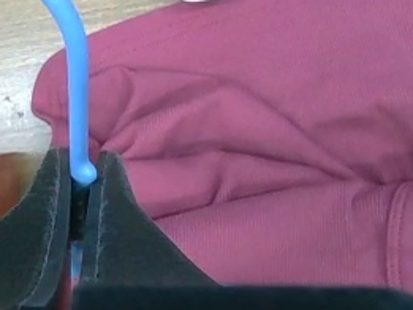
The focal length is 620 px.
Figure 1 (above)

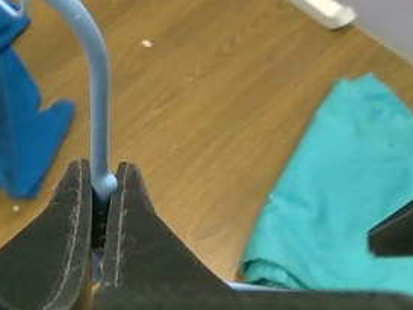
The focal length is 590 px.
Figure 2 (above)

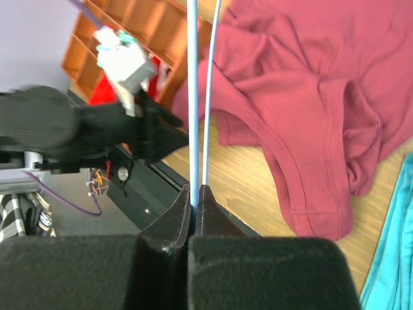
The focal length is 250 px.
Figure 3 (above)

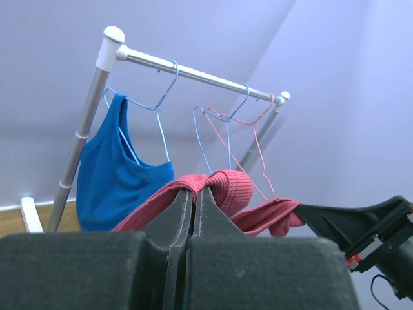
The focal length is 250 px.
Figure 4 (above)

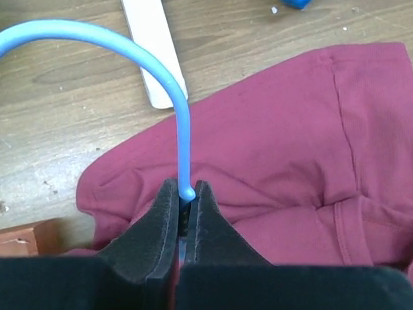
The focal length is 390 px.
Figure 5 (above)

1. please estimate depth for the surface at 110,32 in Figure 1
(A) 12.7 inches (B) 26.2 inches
A
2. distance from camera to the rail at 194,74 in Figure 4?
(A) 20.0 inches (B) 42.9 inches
A
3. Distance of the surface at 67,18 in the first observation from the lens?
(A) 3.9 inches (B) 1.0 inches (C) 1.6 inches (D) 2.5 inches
A
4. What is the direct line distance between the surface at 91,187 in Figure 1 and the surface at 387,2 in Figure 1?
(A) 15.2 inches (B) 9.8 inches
B
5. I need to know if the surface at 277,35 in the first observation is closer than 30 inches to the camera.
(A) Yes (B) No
A
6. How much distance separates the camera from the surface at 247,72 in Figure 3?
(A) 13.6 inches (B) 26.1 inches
A
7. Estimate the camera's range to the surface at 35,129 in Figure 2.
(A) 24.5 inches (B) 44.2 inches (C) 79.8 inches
A
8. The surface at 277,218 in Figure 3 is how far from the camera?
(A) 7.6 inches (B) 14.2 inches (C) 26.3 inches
B
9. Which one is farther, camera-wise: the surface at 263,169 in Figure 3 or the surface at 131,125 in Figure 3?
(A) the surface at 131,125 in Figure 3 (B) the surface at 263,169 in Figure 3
B
